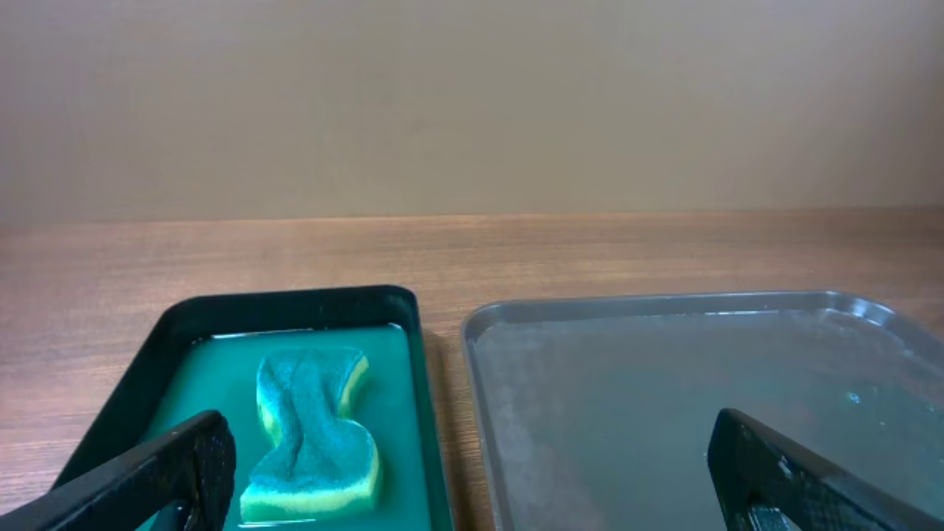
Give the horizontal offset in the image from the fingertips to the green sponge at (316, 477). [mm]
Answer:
79 mm left
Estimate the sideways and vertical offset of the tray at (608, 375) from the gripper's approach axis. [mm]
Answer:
103 mm right, 161 mm down
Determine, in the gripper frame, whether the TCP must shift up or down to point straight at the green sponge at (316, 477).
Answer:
down
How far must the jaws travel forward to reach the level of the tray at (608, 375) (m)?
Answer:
0.219 m
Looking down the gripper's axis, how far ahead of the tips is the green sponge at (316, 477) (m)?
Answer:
0.099 m
